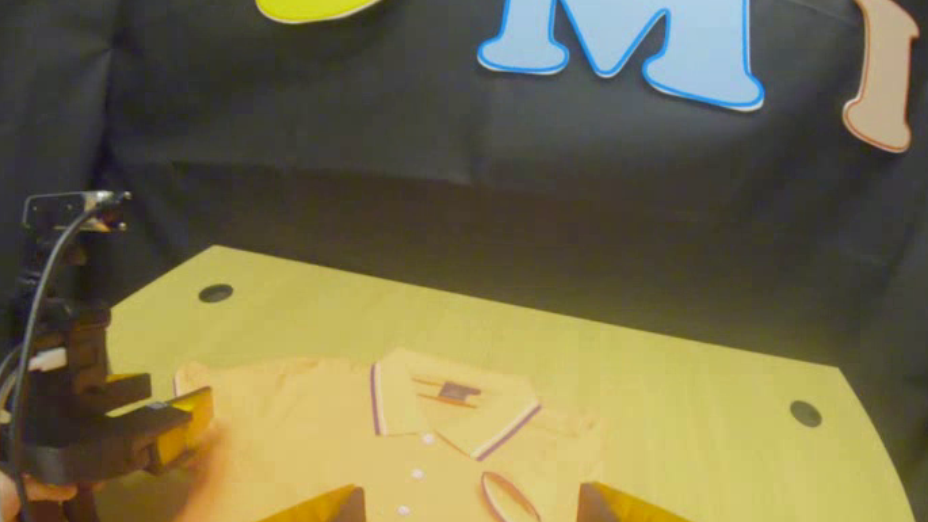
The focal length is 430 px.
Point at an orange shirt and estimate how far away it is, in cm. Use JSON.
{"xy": [454, 463], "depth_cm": 35.3}
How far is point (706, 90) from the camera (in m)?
0.40
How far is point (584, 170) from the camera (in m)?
0.50
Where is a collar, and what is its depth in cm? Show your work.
Position in the image: (497, 402)
Edge pixels: (370, 387), (523, 424)
Size in pixels = sqrt((523 - 370)^2 + (424 - 387)^2) = 157 px
True size: about 15.7 cm
Distance from the camera = focal length * true size / size in pixels = 430 * 15.7 / 157 = 43.0 cm
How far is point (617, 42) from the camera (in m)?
0.40
